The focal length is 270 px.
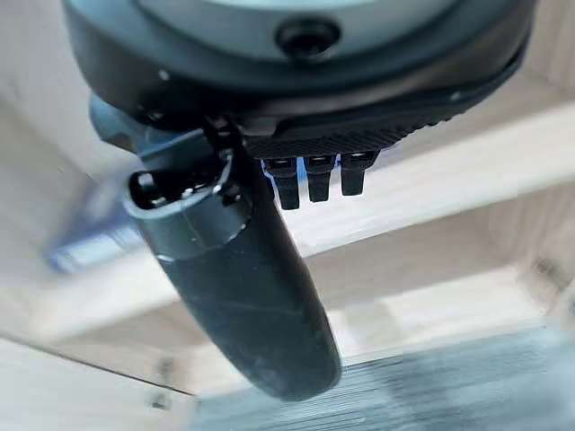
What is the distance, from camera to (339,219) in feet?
0.960

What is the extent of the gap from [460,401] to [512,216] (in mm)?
319

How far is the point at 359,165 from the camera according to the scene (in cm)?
12.8

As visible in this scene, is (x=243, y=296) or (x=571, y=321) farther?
(x=571, y=321)

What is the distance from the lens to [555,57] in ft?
0.890

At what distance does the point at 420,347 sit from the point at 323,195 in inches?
17.57

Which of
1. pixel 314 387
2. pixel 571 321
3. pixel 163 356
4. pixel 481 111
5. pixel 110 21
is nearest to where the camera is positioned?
pixel 110 21

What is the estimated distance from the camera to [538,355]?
17.64 inches

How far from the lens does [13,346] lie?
0.356m

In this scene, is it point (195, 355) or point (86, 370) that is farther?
point (195, 355)

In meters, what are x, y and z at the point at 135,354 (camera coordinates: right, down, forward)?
(-0.283, 0.243, 0.513)

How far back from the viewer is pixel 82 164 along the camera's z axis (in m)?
0.540

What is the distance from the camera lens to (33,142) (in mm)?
481

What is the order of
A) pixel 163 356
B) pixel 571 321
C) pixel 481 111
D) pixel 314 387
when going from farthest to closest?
pixel 163 356 > pixel 571 321 > pixel 481 111 > pixel 314 387

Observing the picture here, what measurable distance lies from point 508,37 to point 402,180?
0.268 meters

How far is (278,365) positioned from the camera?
8.4 centimetres

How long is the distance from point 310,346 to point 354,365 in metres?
0.544

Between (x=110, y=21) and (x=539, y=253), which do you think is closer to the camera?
(x=110, y=21)

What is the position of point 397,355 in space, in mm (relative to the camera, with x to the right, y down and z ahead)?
(215, 252, 528)

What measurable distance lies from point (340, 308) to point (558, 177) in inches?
16.57

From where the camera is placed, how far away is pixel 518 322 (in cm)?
44.2

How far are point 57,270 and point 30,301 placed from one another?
0.202 feet

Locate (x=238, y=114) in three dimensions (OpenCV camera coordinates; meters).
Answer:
(-0.009, -0.021, 0.052)
